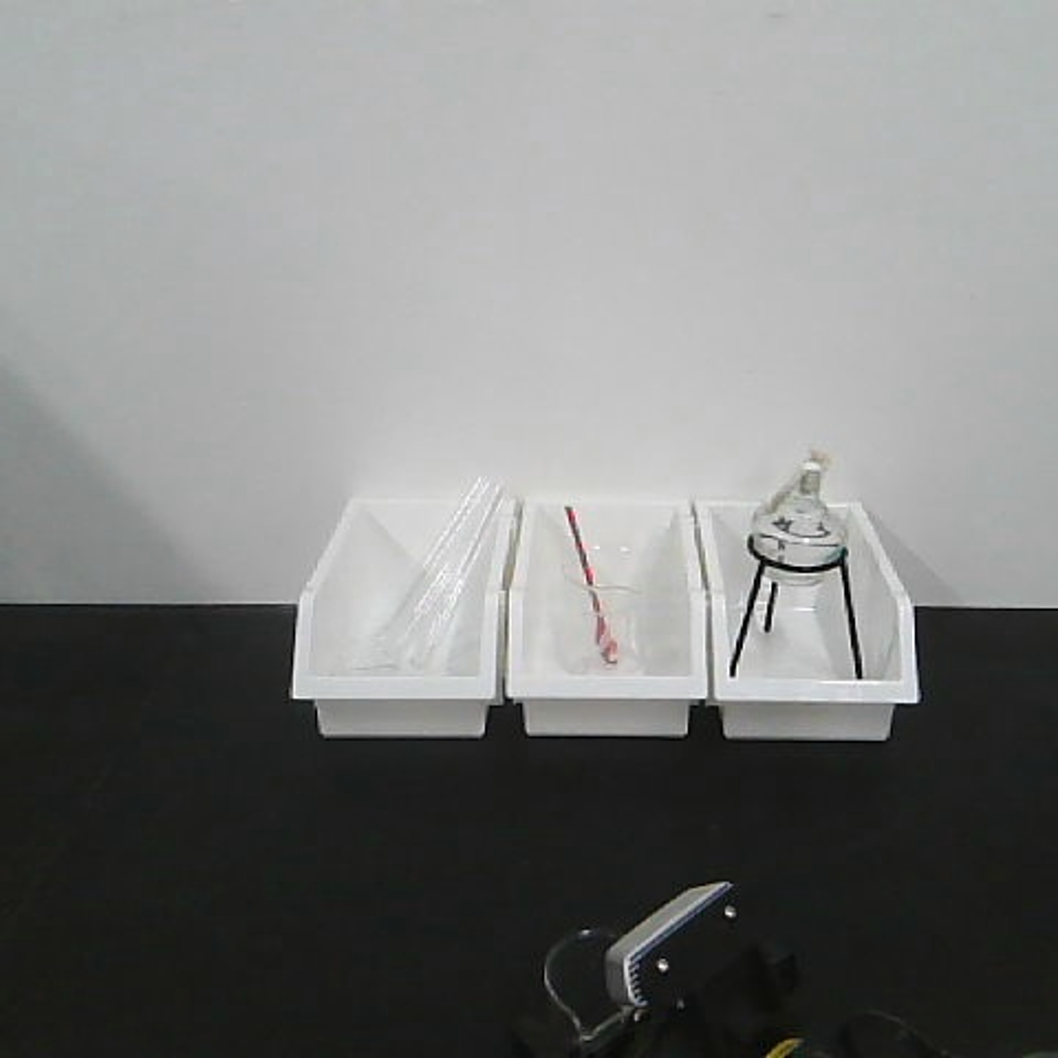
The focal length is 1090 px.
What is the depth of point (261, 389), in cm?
96.7
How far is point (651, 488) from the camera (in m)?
1.008
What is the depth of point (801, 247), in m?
0.915
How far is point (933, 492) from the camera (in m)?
1.005
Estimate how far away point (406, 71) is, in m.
0.863
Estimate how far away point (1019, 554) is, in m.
1.042
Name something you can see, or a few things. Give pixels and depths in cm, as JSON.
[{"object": "red striped stirring rod", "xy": [609, 646], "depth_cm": 95.9}, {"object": "clear glass tubes", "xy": [448, 580], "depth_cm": 99.6}, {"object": "small beaker in bin", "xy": [583, 651], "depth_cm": 96.7}]
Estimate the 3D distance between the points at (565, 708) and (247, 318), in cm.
43.8
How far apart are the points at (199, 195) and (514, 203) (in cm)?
26.4
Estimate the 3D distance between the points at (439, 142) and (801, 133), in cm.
29.4
